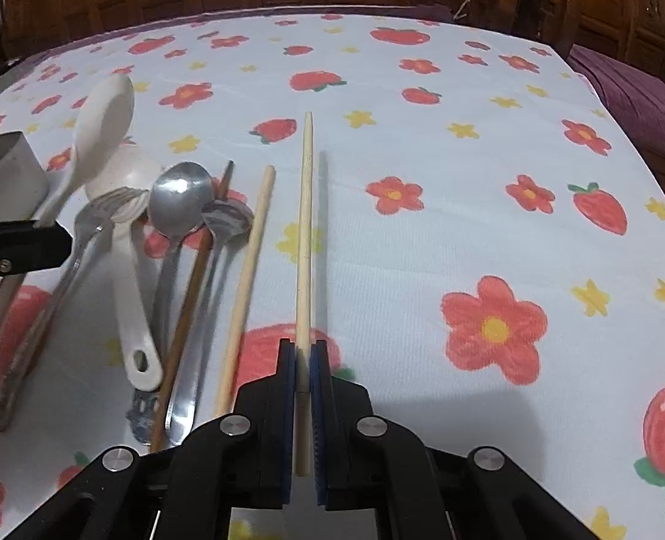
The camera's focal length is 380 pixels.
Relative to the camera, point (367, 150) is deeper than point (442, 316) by 3.1 inches.
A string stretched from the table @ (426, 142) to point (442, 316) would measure 5.6 inches.
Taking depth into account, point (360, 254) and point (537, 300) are 3.8 inches apart.
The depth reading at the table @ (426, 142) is 10.0 inches.
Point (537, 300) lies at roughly 6.7 inches from the camera.
